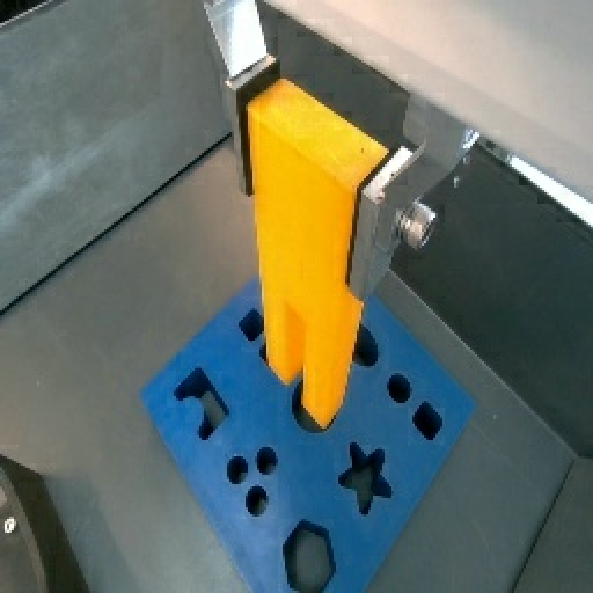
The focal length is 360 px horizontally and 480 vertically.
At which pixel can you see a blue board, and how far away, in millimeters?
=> column 214, row 390, 352 mm
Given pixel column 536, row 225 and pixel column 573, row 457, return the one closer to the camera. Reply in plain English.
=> In the depth comparison of pixel column 536, row 225 and pixel column 573, row 457, the closer one is pixel column 536, row 225.
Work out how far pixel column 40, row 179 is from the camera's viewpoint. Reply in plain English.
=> Looking through the camera, pixel column 40, row 179 is about 452 mm away.
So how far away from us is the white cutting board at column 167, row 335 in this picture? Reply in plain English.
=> I'd need a view that shows the white cutting board, and this one doesn't.
